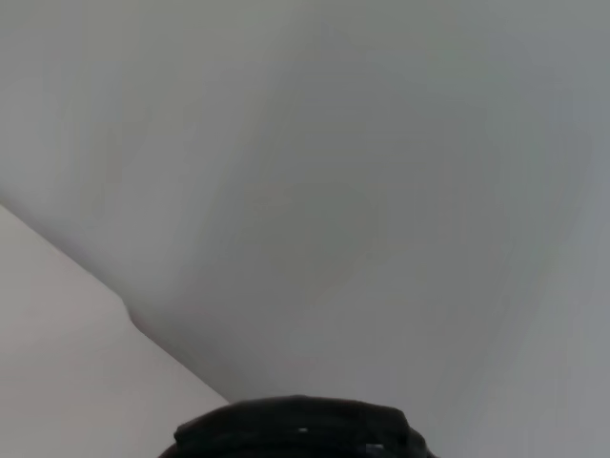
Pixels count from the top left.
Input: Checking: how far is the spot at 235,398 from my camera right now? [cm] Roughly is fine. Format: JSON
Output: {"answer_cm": 53}
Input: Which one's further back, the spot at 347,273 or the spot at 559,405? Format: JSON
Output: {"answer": "spot at 347,273"}
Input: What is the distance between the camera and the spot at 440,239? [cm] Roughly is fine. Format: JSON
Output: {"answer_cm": 44}
